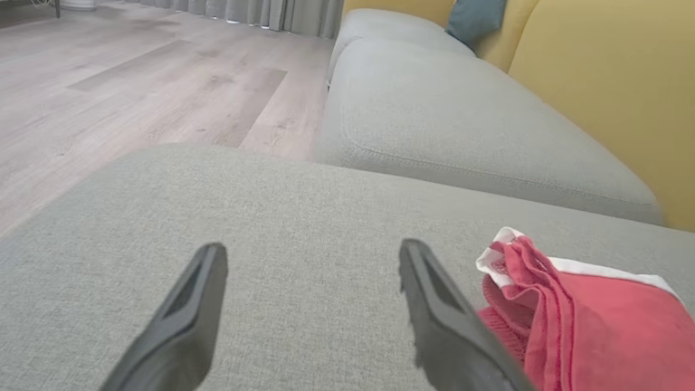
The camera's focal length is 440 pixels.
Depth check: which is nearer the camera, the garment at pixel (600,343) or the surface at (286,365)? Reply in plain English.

Looking at the garment at pixel (600,343) and the surface at (286,365), the camera sits closer to the garment at pixel (600,343).

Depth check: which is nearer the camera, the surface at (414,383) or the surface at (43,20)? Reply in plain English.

Looking at the surface at (414,383) and the surface at (43,20), the camera sits closer to the surface at (414,383).

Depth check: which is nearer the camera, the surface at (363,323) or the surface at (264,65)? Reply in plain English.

Looking at the surface at (363,323) and the surface at (264,65), the camera sits closer to the surface at (363,323).

